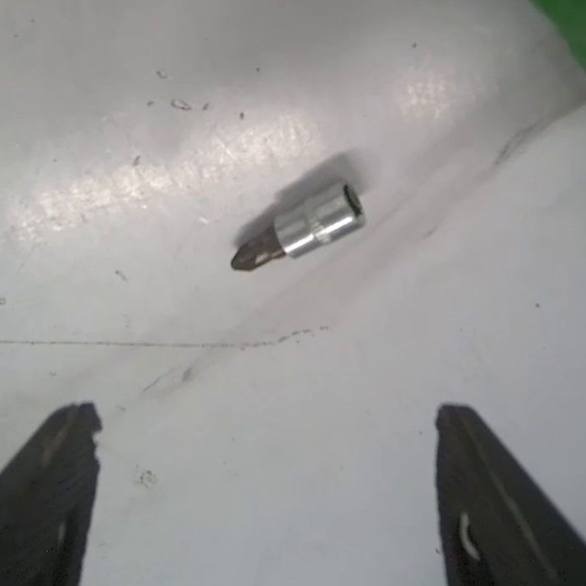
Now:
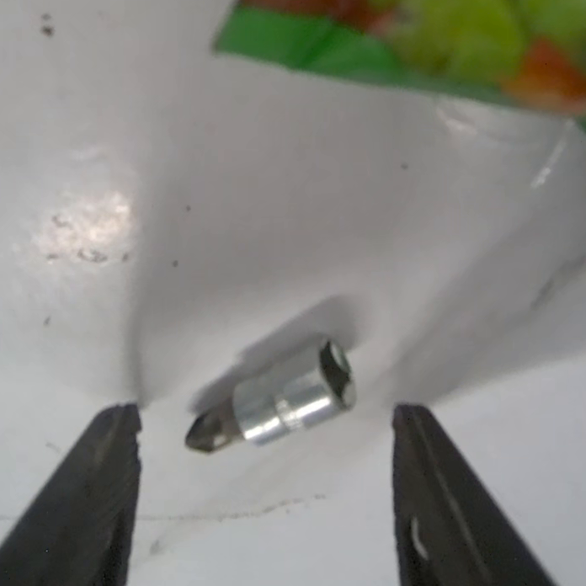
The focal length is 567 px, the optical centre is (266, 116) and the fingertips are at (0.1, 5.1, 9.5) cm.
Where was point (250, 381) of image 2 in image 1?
[286, 214]
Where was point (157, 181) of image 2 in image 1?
[236, 48]
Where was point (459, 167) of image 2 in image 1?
[453, 48]
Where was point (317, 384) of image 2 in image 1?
[342, 207]
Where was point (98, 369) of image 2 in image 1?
[170, 203]
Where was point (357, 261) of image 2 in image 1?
[374, 121]
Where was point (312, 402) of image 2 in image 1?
[338, 221]
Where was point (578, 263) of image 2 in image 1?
[528, 130]
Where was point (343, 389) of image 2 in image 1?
[359, 215]
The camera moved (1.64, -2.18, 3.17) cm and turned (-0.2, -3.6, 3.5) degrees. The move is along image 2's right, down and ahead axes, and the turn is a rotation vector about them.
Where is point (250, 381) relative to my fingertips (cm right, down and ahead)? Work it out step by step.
Same point in image 1: (286, 214)
Lens distortion: small
With the camera's turn undone = (286, 214) rotated by (0.2, 3.6, -3.5) degrees = (328, 210)
Shift in y = 210 - 381 = -171 px
Pixels from centre = 210 - 116 = 94 px
Depth = (focal length × move down - pixels from centre × move ahead) / shift = (567 × (-2.18) - 94 × 3.17) / (-171) = (-1236.06 - 297.98) / (-171) = -1534.04 / (-171) = 9.0 cm
Right of the camera ≈ -0.3 cm
Down from the camera ≈ 3.9 cm
From the fingertips = (right, down, depth) - fingertips = (-0.3, 3.9, 9.0) - (0.1, 5.1, 9.5) = (-0.4, -1.2, -0.5) cm
Between the fingers? maybe
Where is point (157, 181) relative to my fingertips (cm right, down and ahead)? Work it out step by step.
Same point in image 1: (236, 48)
Lens distortion: small
With the camera's turn undone = (236, 48) rotated by (0.2, 3.6, -3.5) degrees = (267, 47)
Shift in y = 47 - 181 = -134 px
Pixels from centre = 47 - 116 = -69 px
Depth = (focal length × move down - pixels from centre × move ahead) / shift = (567 × (-2.18) - (-69) × 3.17) / (-134) = (-1236.06 - (-218.73)) / (-134) = -1017.33 / (-134) = 7.6 cm
Right of the camera = (x - centre x) × depth / focal length = (157 - 266) × 7.6 / 567 = -1.5 cm
Down from the camera = (y - centre y) × depth / focal length = (181 - 116) × 7.6 / 567 = 0.9 cm
From the fingertips = (right, down, depth) - fingertips = (-1.5, 0.9, 7.6) - (0.1, 5.1, 9.5) = (-1.6, -4.2, -1.9) cm
Between the fingers? no
